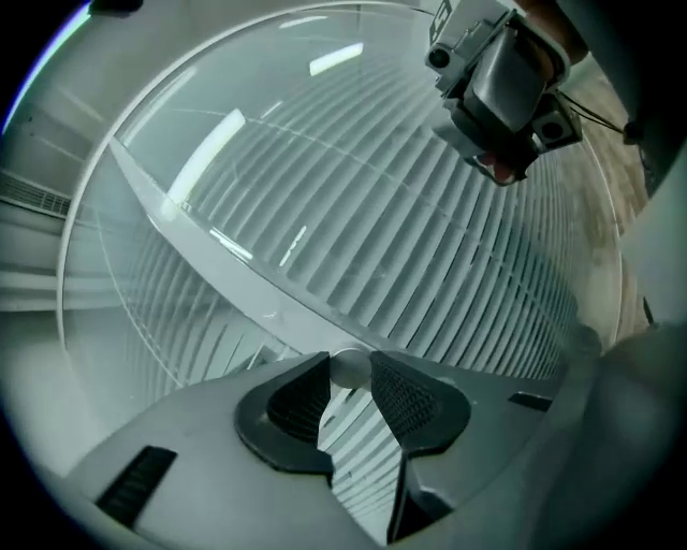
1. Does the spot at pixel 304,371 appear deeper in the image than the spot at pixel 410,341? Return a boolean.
False
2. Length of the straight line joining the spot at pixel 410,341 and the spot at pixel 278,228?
About 17 cm
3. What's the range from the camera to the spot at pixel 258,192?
About 15 cm
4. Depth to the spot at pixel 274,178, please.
About 15 cm
